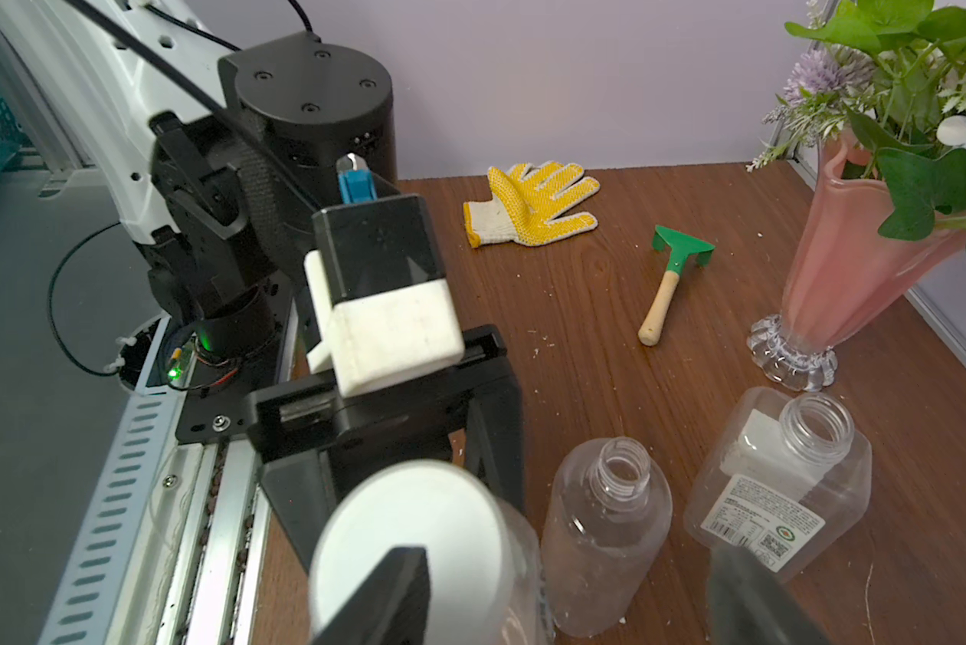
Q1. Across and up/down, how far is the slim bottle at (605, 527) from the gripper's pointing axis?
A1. To center the slim bottle at (605, 527) on the tool axis, the gripper moves 0.030 m to the right and 0.148 m down.

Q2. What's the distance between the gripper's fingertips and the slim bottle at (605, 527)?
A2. From the fingertips, the distance to the slim bottle at (605, 527) comes to 0.202 m.

